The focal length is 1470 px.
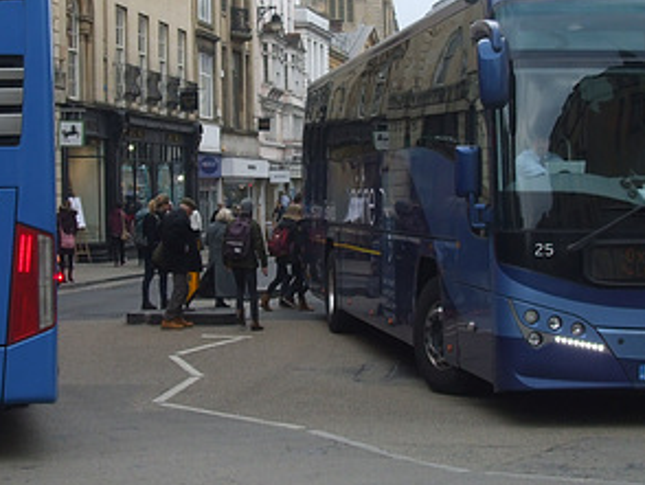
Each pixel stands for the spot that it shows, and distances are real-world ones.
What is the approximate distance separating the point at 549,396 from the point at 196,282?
9892 mm

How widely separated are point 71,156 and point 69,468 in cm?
3467

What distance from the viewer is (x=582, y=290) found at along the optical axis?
10736 mm

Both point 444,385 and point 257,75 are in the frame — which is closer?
point 444,385

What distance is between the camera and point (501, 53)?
10434 mm

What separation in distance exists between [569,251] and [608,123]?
3.24ft

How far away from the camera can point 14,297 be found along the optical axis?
9.15 meters

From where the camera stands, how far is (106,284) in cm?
3260

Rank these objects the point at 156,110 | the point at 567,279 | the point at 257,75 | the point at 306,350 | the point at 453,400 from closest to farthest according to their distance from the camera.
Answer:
the point at 567,279 < the point at 453,400 < the point at 306,350 < the point at 156,110 < the point at 257,75

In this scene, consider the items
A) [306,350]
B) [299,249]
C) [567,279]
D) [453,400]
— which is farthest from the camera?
[299,249]

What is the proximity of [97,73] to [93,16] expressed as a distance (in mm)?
1790

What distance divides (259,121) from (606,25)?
5640 centimetres

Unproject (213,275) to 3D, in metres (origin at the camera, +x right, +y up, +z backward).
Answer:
(-1.71, -0.51, -23.05)

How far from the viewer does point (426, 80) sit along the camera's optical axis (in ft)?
43.7

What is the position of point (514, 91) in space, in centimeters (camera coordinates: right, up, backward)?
(142, 112, -1085)

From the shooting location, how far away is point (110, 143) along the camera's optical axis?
45924 mm

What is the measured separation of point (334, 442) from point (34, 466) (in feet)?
7.21

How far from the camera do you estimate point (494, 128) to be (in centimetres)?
1090

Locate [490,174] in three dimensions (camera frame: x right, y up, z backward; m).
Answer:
(1.24, 0.51, -10.93)

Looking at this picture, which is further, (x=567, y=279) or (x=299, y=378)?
(x=299, y=378)

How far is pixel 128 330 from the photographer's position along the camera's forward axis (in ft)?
65.4

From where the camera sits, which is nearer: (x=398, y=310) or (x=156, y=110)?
(x=398, y=310)

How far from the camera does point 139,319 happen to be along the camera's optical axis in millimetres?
20886
